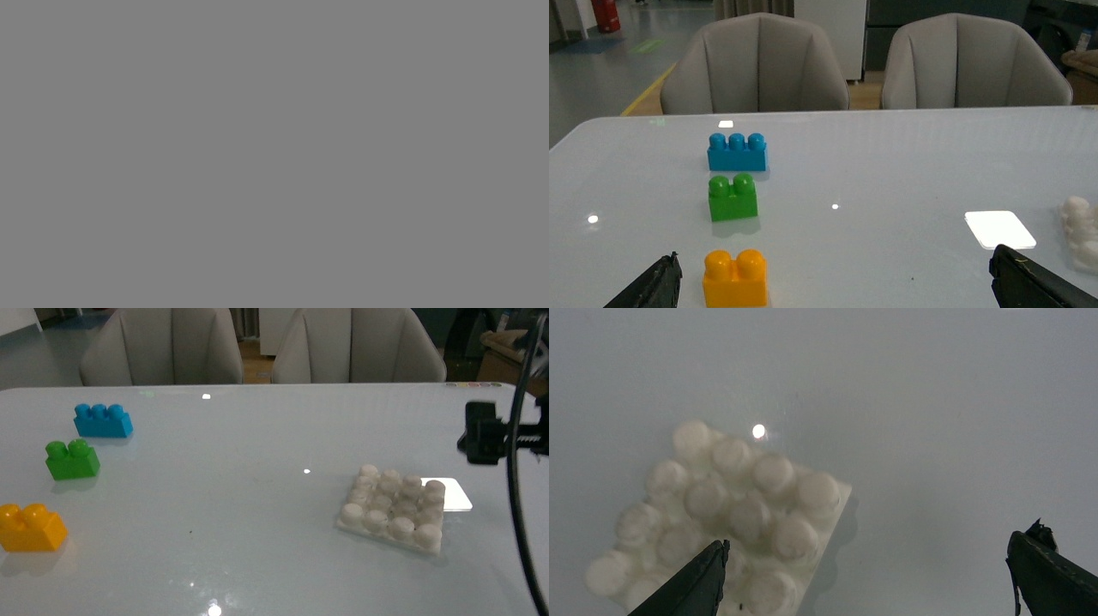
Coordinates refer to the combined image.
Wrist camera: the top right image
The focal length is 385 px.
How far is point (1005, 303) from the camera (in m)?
0.094
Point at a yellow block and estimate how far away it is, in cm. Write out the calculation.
Pixel: (734, 280)
Edge pixels: (703, 280), (766, 278)
Size in pixels = √((766 − 703)² + (280 − 278)²) = 63 px
Actual size ≈ 6.3 cm
Depth = focal length × actual size ÷ size in pixels = 385 × 6.3 ÷ 63 = 38.5 cm
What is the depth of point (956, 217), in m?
0.527
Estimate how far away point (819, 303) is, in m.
0.405
